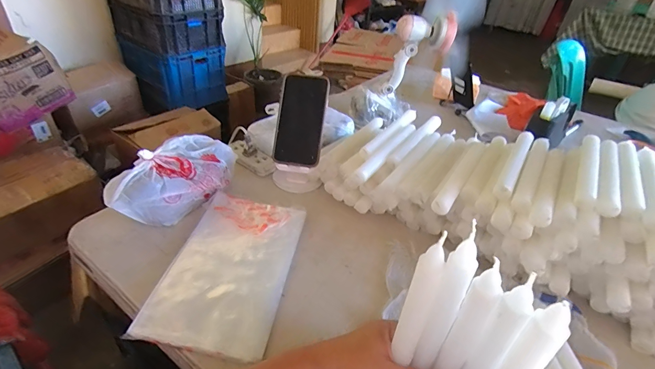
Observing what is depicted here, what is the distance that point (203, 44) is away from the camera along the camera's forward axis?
1.728 metres

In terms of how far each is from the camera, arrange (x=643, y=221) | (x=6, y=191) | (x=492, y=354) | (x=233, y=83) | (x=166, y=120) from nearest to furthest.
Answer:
(x=492, y=354) < (x=643, y=221) < (x=6, y=191) < (x=166, y=120) < (x=233, y=83)

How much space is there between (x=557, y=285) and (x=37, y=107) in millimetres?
1563

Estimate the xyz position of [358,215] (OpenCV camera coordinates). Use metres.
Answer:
(0.052, 0.052, 0.589)

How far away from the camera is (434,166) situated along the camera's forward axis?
1.787 feet

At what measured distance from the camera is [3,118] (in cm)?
112.5

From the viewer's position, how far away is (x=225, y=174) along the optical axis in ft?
1.974

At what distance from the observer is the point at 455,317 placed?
277mm

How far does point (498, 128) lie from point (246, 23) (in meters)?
2.077

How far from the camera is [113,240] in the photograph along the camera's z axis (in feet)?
1.741

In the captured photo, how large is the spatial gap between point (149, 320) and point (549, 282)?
49.5cm

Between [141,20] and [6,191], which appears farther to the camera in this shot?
[141,20]

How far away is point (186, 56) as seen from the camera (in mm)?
1691

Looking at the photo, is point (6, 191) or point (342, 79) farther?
point (342, 79)

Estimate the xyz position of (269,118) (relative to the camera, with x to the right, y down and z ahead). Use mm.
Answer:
(-127, -144, 757)

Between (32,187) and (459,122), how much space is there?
125.8 centimetres

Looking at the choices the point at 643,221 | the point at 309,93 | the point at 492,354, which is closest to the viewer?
the point at 492,354

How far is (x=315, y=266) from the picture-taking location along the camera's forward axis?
49.5cm

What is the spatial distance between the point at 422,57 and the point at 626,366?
83.4 cm

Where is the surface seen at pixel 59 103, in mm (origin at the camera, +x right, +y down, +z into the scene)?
(-967, -292, 1254)

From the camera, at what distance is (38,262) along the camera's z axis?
111.0 cm

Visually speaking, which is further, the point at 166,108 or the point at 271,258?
the point at 166,108

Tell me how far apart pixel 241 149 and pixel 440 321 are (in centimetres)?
52.5
